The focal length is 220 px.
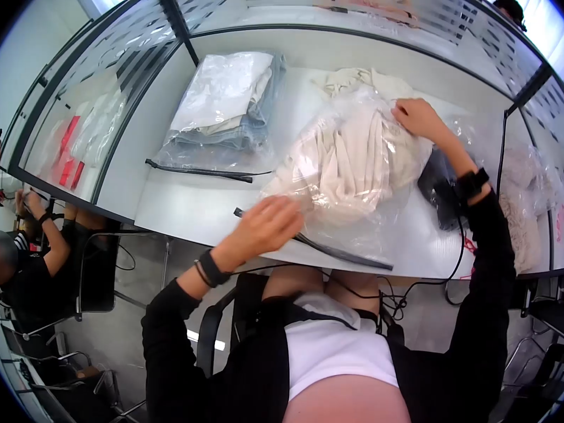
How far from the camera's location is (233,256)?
0.30m

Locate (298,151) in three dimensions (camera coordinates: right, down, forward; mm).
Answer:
(26, -95, 337)

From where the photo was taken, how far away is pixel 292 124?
442 millimetres

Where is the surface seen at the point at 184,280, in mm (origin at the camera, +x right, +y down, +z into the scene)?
(-151, 107, 301)

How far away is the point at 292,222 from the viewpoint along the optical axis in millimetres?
291

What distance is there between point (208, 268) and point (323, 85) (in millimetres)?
463

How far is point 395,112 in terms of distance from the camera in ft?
1.04

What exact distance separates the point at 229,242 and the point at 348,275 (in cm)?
40.4

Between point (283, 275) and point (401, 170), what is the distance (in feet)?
1.33

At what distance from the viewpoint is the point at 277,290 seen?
555 millimetres

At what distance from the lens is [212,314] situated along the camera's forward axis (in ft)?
1.52

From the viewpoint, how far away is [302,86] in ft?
1.55

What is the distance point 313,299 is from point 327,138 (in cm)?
34.5

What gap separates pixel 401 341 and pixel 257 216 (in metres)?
0.46

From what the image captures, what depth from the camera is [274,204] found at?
295mm

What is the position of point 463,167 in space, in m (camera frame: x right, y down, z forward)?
(0.264, -0.064, 0.228)

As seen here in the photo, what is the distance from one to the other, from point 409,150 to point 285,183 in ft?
0.71

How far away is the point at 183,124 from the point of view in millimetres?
372
